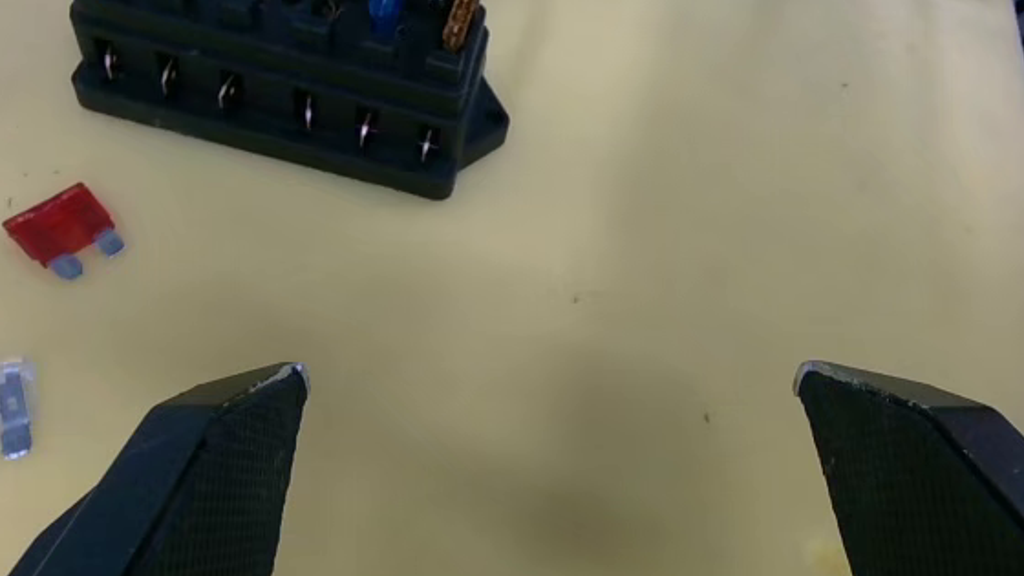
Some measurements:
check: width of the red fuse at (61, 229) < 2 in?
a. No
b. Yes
b
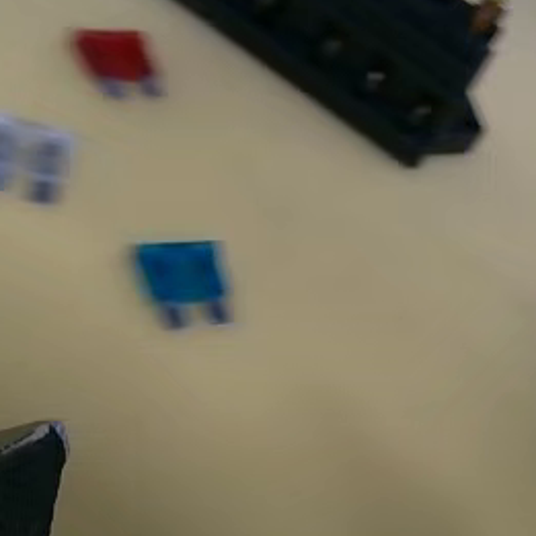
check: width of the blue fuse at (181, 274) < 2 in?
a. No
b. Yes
b
